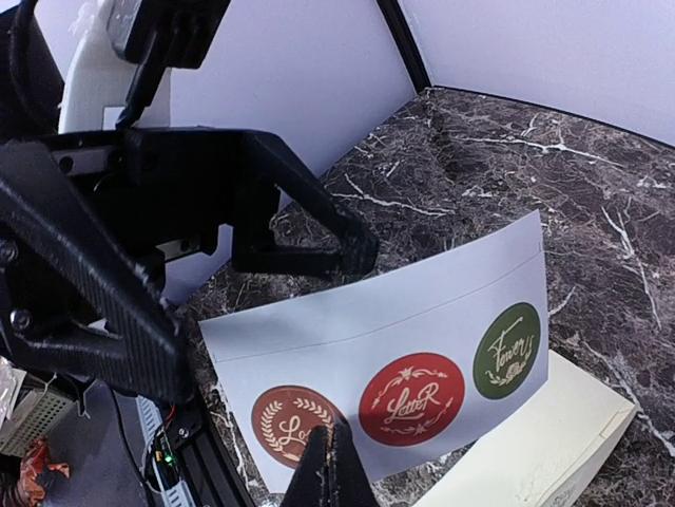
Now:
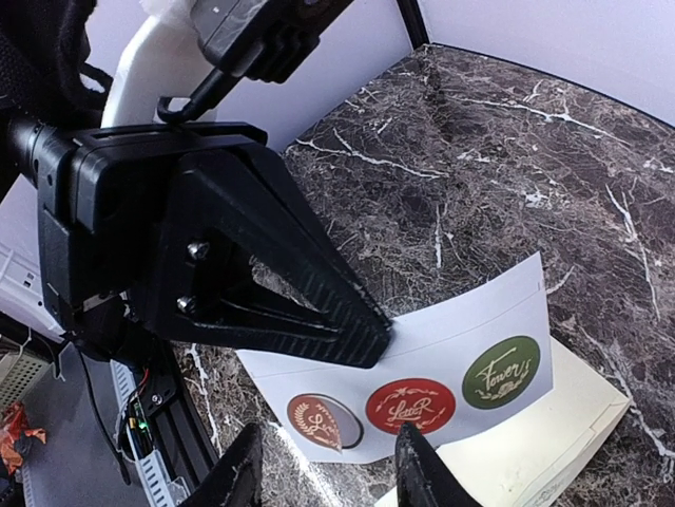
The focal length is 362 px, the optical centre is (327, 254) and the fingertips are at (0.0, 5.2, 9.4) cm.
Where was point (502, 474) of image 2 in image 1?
[517, 484]
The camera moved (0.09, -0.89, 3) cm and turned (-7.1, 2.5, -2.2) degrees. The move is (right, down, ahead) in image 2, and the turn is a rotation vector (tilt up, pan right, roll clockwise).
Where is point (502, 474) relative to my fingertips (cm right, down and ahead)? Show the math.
In image 1: (517, 484)
Lens distortion: too large to triangulate
Depth by eye: about 23.5 cm
Right of the camera: about 14.3 cm
Down from the camera: about 18.0 cm
From the fingertips = (right, down, depth) - fingertips = (14.3, 18.0, 23.5) - (0.0, 5.2, 9.4) = (14.3, 12.8, 14.1) cm
Between the fingers? no
